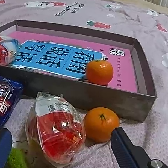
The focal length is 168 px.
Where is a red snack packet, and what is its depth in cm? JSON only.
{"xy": [57, 130], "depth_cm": 12.0}
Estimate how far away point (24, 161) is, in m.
0.125
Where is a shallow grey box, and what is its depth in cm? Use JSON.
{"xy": [143, 97], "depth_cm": 17.1}
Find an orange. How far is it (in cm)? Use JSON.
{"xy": [100, 72], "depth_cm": 21.4}
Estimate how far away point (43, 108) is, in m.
0.135
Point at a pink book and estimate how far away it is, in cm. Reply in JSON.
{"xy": [121, 64], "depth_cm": 29.0}
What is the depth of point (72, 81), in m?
0.183
